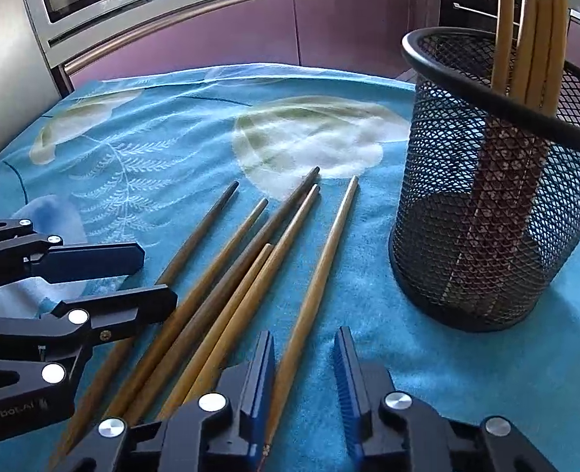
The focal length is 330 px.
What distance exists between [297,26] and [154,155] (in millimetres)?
974

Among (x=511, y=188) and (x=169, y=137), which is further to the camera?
(x=169, y=137)

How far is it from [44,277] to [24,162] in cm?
27.1

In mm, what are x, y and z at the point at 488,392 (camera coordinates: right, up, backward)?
(78, -60, -103)

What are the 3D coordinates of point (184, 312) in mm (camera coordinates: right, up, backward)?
(-48, -34, -142)

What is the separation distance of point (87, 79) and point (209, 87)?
45.2 centimetres

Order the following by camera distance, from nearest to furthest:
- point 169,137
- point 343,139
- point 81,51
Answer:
point 343,139, point 169,137, point 81,51

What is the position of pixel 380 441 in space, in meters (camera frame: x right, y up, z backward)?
(0.021, -0.047, -0.064)

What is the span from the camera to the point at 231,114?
0.261m

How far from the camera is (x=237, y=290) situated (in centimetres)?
14.6

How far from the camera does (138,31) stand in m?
0.574

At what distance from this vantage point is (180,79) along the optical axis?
13.09 inches

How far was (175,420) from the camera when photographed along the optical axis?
68 mm

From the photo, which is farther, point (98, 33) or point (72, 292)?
point (98, 33)

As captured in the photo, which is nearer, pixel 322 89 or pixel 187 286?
pixel 187 286

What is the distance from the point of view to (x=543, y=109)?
93 millimetres

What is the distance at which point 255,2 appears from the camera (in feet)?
2.564

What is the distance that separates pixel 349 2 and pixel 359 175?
131.6cm

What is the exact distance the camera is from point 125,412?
112 millimetres

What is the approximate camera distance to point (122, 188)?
21.8cm

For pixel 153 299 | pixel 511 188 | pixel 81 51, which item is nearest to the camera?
pixel 511 188

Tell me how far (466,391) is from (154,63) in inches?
31.88

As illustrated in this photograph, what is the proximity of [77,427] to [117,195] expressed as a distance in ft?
0.518
